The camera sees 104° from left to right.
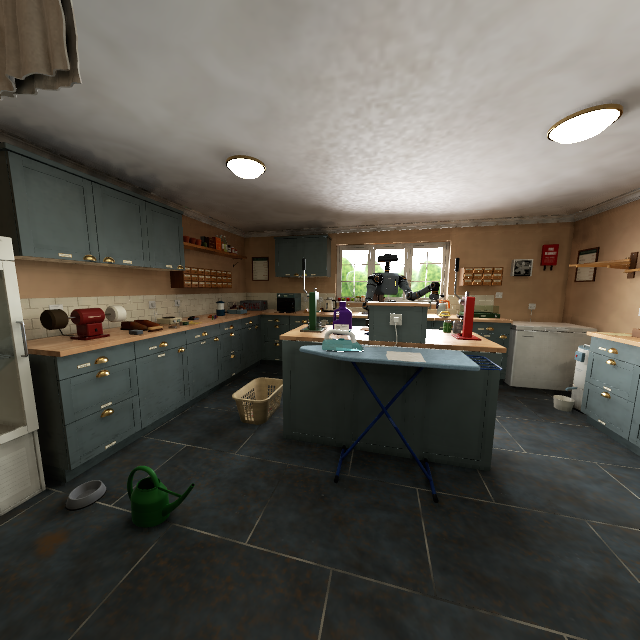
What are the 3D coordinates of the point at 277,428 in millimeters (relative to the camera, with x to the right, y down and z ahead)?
(-398, 1017, 2315)

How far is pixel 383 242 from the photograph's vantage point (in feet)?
13.270

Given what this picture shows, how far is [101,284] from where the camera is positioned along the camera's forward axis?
2306 millimetres

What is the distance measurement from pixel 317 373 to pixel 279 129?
1742 mm

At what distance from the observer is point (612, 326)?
2.799 metres

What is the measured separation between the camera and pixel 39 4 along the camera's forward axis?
61.5 centimetres

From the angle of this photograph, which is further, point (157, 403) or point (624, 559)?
point (157, 403)

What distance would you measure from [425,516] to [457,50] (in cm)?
232.6

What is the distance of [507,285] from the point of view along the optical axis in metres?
3.695

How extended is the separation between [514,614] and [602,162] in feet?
9.976

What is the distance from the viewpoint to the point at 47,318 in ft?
5.465

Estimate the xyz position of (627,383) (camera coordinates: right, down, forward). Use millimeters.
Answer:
(2512, 519, 2019)

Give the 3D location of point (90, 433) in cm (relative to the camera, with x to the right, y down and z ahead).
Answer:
(-161.4, 79.8, 173.8)

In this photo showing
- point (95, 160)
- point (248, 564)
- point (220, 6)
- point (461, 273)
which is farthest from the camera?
point (461, 273)

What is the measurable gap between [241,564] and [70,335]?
2.092m

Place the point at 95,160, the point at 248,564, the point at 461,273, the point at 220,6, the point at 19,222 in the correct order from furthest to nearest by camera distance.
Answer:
the point at 461,273
the point at 95,160
the point at 19,222
the point at 248,564
the point at 220,6

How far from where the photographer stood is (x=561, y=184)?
2409mm

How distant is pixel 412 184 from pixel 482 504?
2.629 metres

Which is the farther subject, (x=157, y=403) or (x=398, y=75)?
(x=157, y=403)

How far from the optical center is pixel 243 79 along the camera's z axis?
3.999 feet

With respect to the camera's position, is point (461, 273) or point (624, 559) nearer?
point (624, 559)

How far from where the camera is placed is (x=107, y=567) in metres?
1.158

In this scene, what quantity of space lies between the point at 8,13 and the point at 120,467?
2.293 m
